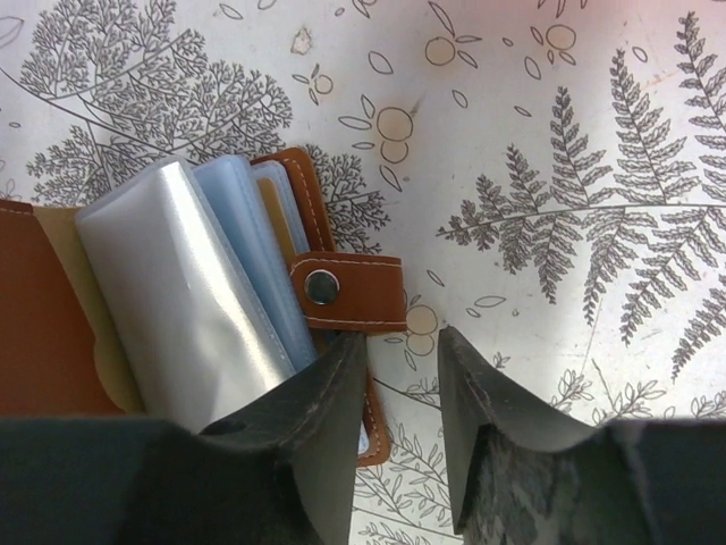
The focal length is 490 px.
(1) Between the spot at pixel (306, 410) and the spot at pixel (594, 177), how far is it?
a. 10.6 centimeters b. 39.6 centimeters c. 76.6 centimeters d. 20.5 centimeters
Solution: a
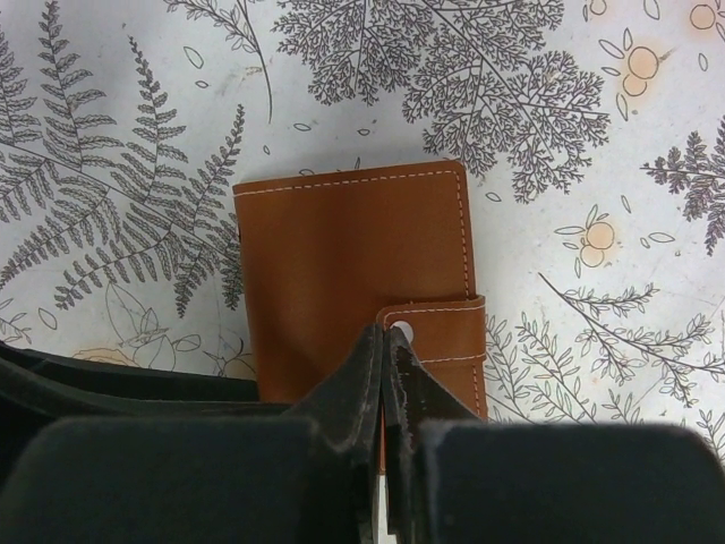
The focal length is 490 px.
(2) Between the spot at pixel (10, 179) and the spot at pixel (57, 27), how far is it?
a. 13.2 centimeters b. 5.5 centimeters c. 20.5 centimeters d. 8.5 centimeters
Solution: b
